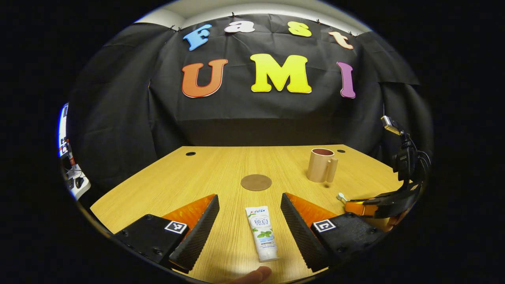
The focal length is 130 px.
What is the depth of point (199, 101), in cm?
63.0
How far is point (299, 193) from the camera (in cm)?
28.7
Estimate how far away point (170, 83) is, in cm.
56.6
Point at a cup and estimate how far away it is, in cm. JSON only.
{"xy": [322, 165], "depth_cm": 31.0}
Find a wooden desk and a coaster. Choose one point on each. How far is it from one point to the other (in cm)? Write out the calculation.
Wooden desk: at (205, 173), depth ~ 39.6 cm
Coaster: at (256, 182), depth ~ 34.8 cm
Offset in the image plane ~ 16.9 cm
Depth offset = 39.6 - 34.8 = 4.8 cm
Total distance = sqrt(offset in the image plane**2 + depth offset**2) = sqrt(16.9**2 + 4.8**2) = 17.6 cm
